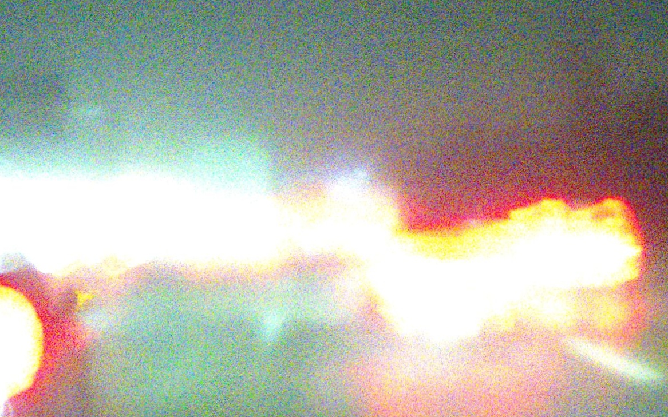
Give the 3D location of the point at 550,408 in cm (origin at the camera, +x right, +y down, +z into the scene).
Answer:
(168, 154, 1520)

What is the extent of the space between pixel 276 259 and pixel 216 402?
46924 mm

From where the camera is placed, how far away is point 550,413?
49.6 ft

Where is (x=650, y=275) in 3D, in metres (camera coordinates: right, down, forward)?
(6.10, 1.30, 37.64)

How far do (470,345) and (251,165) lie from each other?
42.9 metres

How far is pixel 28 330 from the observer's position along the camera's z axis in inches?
349

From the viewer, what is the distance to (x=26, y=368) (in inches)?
351

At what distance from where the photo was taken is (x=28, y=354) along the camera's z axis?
8.89 meters

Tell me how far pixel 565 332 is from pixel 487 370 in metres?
1.18

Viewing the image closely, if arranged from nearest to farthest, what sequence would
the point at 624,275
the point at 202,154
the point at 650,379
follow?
1. the point at 650,379
2. the point at 624,275
3. the point at 202,154

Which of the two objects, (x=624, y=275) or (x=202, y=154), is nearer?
(x=624, y=275)

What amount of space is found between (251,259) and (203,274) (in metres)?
1.61

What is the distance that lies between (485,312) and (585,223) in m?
17.6

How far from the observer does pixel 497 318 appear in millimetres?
20154

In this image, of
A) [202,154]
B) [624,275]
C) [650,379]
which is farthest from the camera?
[202,154]

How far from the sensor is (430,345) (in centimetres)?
2009

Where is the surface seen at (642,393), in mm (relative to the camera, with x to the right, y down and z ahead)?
(2635, 1569, 16660)

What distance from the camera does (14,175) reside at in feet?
161

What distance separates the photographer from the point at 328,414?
49.6 feet

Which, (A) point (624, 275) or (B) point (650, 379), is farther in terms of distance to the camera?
(A) point (624, 275)

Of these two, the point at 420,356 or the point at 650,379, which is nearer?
the point at 650,379

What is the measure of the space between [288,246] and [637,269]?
2661cm

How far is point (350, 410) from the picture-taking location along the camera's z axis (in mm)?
15472
